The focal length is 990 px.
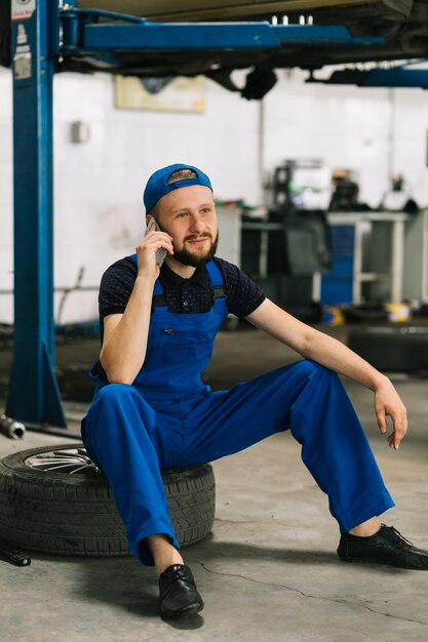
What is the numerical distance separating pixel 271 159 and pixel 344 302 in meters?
1.70

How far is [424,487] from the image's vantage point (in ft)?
11.3

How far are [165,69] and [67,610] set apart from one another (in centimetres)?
388

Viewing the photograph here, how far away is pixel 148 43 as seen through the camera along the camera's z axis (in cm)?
417

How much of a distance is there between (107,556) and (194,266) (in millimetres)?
792

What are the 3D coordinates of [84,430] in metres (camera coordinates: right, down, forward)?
(-0.31, 0.27, 2.41)

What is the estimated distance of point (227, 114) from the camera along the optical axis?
1005 centimetres

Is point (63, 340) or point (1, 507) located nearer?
point (1, 507)

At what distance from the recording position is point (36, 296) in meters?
4.26

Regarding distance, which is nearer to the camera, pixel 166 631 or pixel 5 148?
pixel 166 631

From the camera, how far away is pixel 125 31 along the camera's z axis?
13.6 feet

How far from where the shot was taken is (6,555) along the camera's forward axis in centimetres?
257

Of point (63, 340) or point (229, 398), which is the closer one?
point (229, 398)

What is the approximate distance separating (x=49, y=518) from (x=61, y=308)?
567 cm

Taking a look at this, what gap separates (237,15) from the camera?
446 centimetres

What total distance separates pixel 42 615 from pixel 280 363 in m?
4.84

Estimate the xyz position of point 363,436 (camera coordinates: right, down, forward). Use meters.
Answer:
(0.37, 0.29, 2.46)

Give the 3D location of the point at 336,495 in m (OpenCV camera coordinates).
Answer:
(0.31, 0.44, 2.48)

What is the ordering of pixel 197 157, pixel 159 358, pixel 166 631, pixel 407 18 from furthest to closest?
1. pixel 197 157
2. pixel 407 18
3. pixel 159 358
4. pixel 166 631

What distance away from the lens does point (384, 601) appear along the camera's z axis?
2.29 m

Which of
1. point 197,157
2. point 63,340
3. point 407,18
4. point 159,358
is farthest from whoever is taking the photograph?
point 197,157

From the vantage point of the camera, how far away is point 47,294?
4.30m

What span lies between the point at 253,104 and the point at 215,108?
0.60 meters
